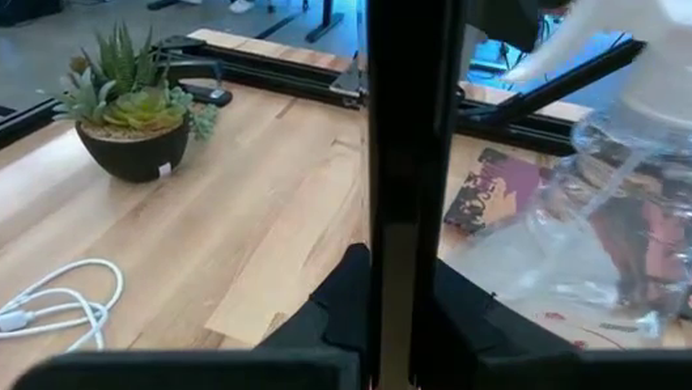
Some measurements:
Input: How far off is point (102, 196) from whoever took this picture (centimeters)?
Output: 42.1 cm.
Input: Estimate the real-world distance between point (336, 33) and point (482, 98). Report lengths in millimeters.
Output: 2740 mm.
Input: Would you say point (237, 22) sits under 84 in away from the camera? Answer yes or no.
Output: No.
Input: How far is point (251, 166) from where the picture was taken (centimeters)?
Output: 48.1 cm.
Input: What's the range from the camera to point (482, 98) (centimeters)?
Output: 64.1 cm.
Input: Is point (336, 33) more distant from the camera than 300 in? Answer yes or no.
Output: No.
